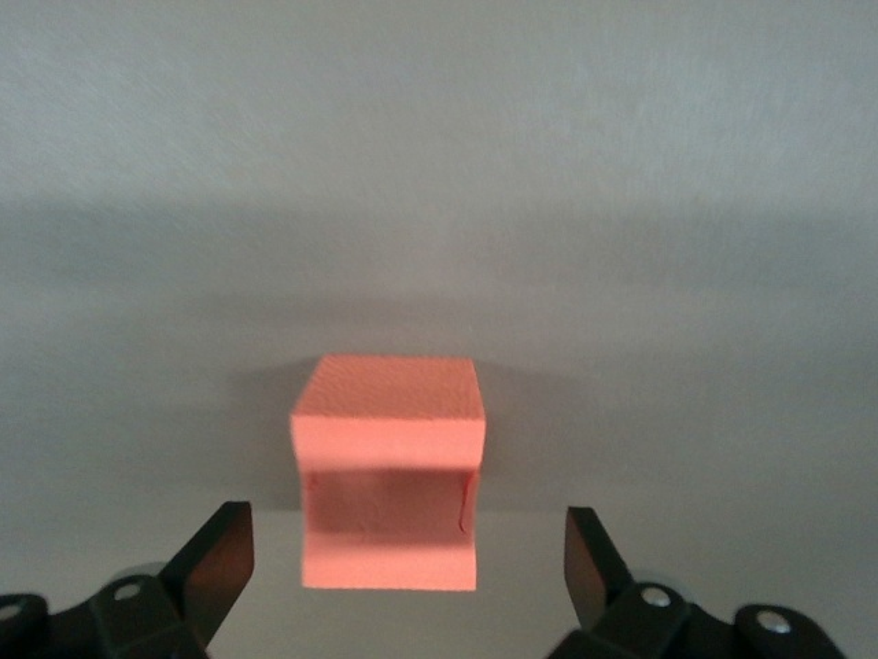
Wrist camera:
The gripper's vertical error to the orange block, expressed in its own frame, is 2.1 centimeters up.
I need to move sideways to line up with the orange block, and the move is 0.5 centimeters to the left.
The z-distance from the camera to the orange block is 15.9 centimeters.
